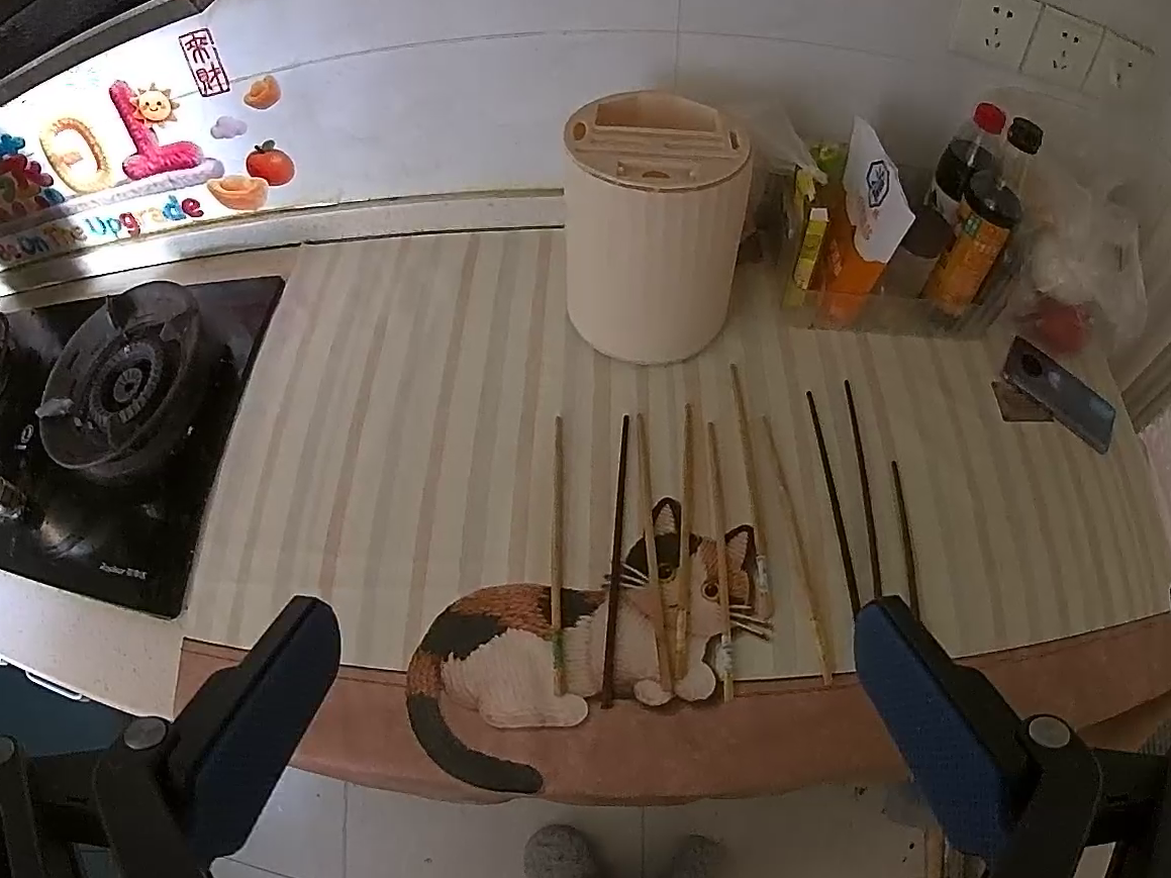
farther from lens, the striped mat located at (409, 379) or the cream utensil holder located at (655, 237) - The striped mat.
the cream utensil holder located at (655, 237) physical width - 0.14 metres.
